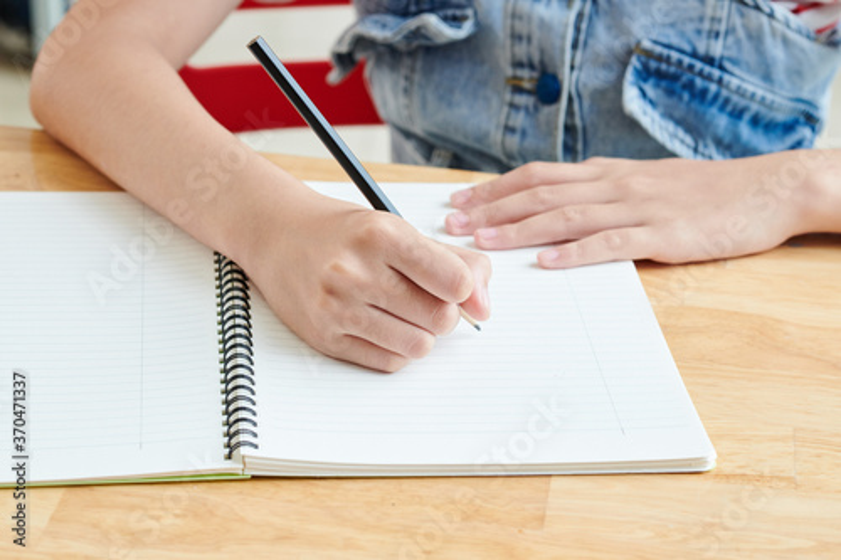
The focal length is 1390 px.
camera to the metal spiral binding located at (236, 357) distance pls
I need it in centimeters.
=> Its depth is about 54.6 centimeters.
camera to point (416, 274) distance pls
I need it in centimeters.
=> Its depth is about 54.6 centimeters.
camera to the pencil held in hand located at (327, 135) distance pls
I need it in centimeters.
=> Its depth is about 57.0 centimeters.
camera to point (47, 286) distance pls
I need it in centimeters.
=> Its depth is about 58.7 centimeters.
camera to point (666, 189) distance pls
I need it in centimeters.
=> Its depth is about 65.0 centimeters.
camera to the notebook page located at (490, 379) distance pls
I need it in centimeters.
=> Its depth is about 55.0 centimeters.
